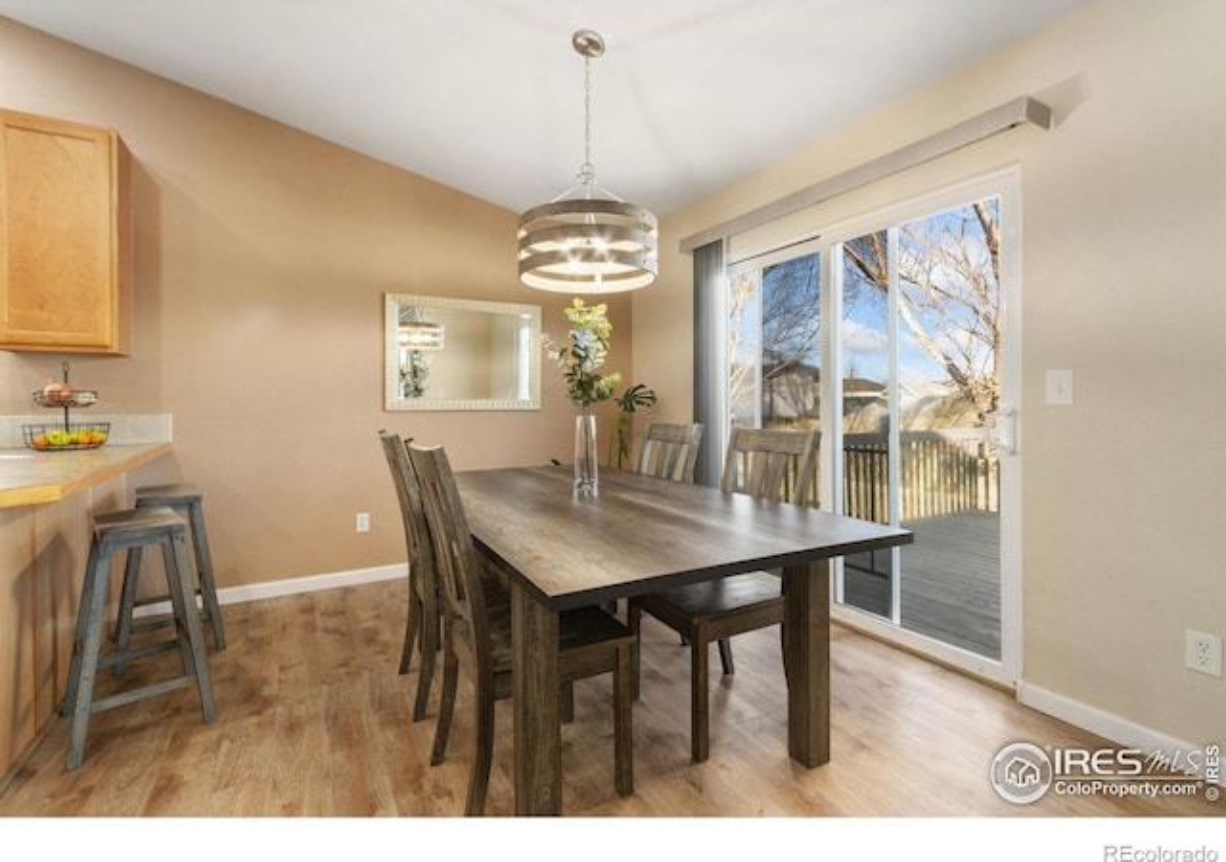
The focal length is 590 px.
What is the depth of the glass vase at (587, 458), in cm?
236.7
